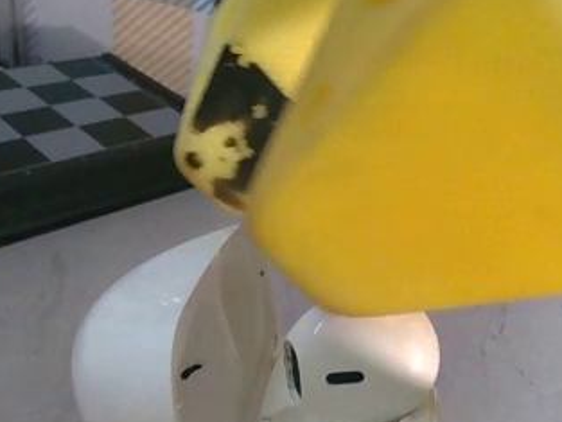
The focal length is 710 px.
Pixel (x=338, y=81) sits 54 millimeters from the camera.
In terms of distance to the camera, between pixel (x=94, y=397) and pixel (x=166, y=176) the larger belongs to pixel (x=166, y=176).
Measured point to point, pixel (x=87, y=200) and pixel (x=360, y=313) are 459 millimeters apart.
